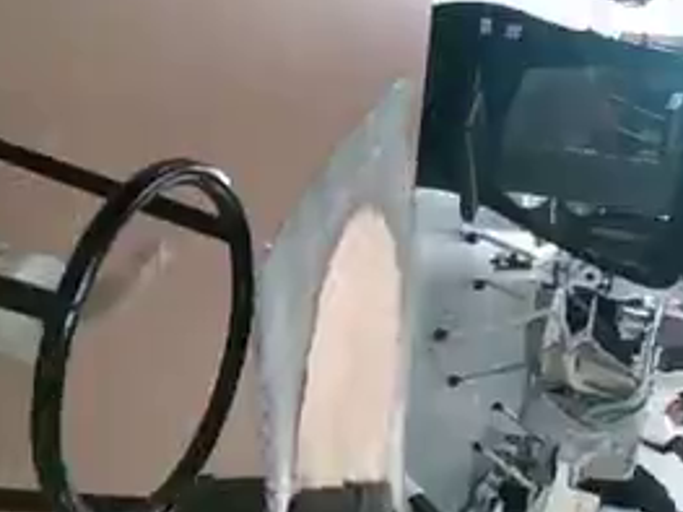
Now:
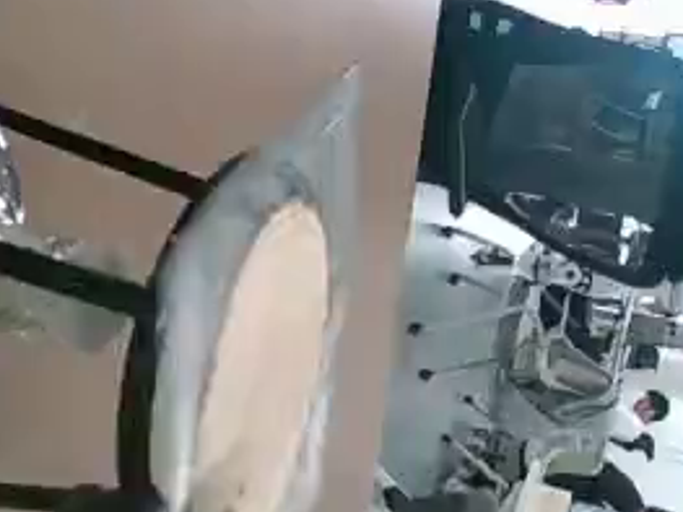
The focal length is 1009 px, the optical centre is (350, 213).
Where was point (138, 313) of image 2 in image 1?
[48, 318]
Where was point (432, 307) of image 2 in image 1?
[458, 314]
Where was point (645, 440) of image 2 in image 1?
[678, 443]
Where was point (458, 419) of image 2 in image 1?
[489, 426]
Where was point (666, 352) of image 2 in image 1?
out of view
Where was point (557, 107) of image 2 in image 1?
[569, 110]
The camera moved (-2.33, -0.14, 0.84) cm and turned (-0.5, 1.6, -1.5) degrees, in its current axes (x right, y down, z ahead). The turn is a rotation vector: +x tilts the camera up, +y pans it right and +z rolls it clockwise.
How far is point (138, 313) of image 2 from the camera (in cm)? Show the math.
In image 1: (48, 318)
Lens distortion: small
Corrected for the turn = (48, 318) rotated by (0.5, -1.6, 1.5) degrees = (15, 302)
Shift in x = 15 - 138 = -123 px
Pixels from centre = 15 - 350 = -335 px
Depth = (focal length * move right - pixels from centre * move ahead) / shift = (1009 * (-2.33) - (-335) * 0.84) / (-123) = (-2350.97 - (-281.4)) / (-123) = -2069.57 / (-123) = 16.8 cm
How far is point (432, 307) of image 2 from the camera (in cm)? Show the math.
In image 1: (458, 314)
Lens distortion: small
Corrected for the turn = (458, 314) rotated by (0.5, -1.6, 1.5) degrees = (427, 307)
Shift in x = 427 - 432 = -5 px, too small to triangulate
Depth by eye: about 419.3 cm
